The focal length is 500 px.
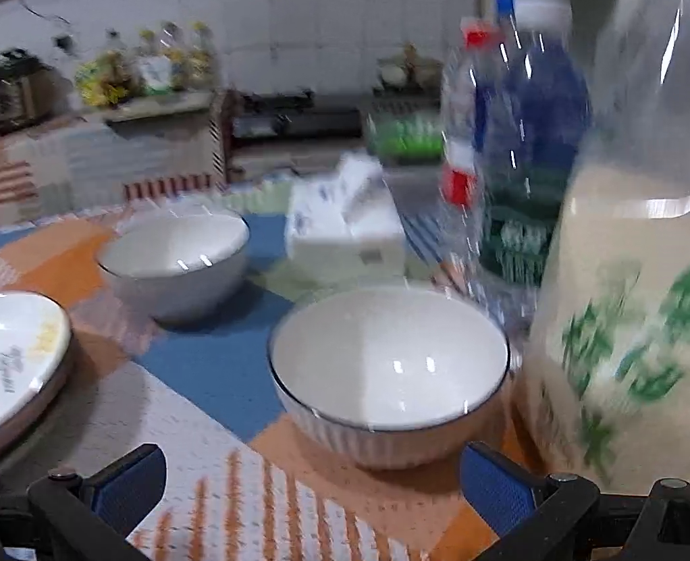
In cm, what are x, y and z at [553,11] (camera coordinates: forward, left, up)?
(22.6, -11.2, 14.6)

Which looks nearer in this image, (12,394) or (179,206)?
(12,394)

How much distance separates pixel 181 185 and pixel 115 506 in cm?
134.6

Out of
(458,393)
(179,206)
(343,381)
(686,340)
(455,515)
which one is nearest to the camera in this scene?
(686,340)

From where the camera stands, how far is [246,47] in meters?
1.585

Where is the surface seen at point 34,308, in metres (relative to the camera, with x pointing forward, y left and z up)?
(0.322, 0.228, -0.016)

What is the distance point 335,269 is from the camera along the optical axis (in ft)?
1.339

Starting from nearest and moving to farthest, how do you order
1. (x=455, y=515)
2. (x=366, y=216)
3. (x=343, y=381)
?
(x=455, y=515) → (x=343, y=381) → (x=366, y=216)

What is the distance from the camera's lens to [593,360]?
0.154 m

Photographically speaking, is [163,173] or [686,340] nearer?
[686,340]

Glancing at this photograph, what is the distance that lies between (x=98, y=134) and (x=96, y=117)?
156mm

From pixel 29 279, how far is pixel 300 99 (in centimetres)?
120.9

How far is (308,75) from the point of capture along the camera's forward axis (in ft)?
5.475

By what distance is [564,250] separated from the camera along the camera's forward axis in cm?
18.8

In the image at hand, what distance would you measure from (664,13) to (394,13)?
65.99 inches

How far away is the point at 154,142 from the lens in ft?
4.144

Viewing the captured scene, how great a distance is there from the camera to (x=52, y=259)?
49.4 cm

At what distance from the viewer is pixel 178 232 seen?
1.373ft

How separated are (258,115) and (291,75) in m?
0.351

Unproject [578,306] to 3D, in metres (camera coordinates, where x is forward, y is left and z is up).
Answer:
(0.171, -0.086, -0.008)

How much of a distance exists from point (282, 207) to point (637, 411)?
0.493 metres

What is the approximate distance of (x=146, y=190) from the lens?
1.321m

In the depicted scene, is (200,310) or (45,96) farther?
(45,96)
